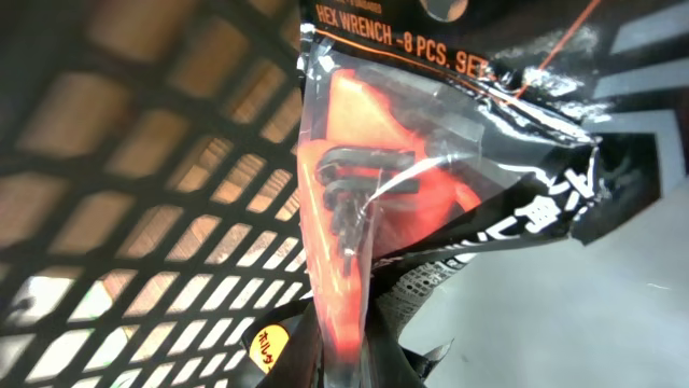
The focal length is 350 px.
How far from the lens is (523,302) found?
0.746 ft

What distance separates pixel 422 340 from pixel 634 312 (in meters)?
0.13

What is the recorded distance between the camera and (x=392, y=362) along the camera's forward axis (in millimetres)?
62

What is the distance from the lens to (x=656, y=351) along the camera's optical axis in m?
0.19

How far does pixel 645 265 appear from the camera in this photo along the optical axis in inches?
8.02

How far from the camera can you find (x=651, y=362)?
0.622ft

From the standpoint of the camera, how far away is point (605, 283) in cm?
21.0

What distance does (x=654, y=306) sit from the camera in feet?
0.65

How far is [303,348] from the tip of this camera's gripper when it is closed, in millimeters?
29

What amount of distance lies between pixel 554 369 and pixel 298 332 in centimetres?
21.1

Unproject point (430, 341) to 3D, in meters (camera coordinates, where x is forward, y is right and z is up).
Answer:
(0.246, 0.060, -0.103)

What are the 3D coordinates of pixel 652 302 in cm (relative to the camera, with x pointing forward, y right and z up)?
(19.9, 17.7, -6.2)

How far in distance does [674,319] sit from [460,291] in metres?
0.12

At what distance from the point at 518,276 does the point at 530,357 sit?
0.165ft

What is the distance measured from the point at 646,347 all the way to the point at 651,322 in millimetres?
14

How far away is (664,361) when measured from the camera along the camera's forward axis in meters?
0.19

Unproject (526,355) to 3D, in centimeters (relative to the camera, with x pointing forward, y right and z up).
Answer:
(22.2, 11.7, -10.3)

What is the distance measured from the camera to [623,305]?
204mm

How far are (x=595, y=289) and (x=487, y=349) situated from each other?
7.7 centimetres
